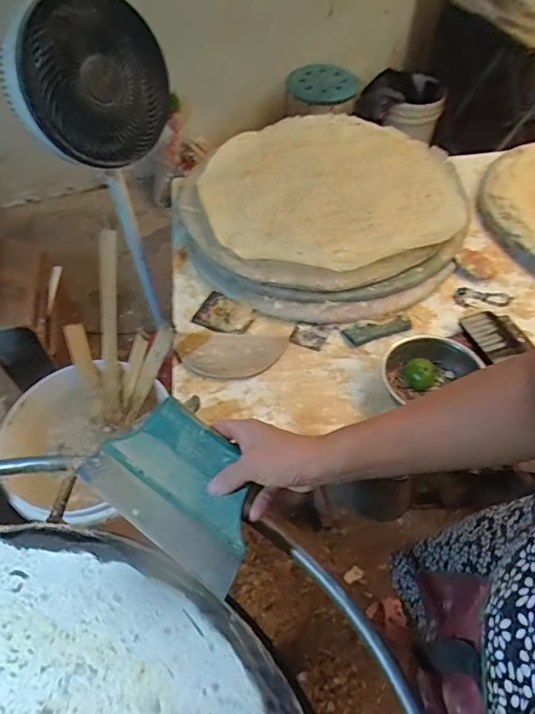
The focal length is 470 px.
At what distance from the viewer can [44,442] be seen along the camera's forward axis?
0.866 m

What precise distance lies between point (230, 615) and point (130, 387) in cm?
50.0

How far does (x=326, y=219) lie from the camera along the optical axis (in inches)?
40.86

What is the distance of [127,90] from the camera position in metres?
0.911

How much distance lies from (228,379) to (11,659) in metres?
0.492

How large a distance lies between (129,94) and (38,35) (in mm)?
177

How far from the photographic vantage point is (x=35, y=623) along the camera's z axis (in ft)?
1.508

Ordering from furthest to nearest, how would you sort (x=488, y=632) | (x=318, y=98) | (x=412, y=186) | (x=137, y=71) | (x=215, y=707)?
(x=318, y=98) > (x=412, y=186) > (x=137, y=71) > (x=215, y=707) > (x=488, y=632)

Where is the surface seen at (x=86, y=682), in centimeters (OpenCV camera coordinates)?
(-16.4, 29.4, 43.0)

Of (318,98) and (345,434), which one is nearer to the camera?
(345,434)

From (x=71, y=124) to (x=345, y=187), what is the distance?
59.4 cm

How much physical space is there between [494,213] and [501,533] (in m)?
0.795

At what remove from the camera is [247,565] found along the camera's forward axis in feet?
3.502

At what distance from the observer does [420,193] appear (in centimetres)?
106.7

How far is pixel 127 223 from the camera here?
1224 mm

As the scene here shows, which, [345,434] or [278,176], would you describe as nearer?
[345,434]

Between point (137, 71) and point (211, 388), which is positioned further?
point (137, 71)

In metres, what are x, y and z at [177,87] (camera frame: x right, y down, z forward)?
(-0.395, -1.183, 2.082)

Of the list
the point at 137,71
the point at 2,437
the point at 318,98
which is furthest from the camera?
the point at 318,98

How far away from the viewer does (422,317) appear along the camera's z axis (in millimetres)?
923

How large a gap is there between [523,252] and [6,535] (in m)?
1.044

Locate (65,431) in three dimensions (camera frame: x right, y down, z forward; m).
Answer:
(-0.371, 0.136, 0.873)

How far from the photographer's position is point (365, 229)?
1016 mm
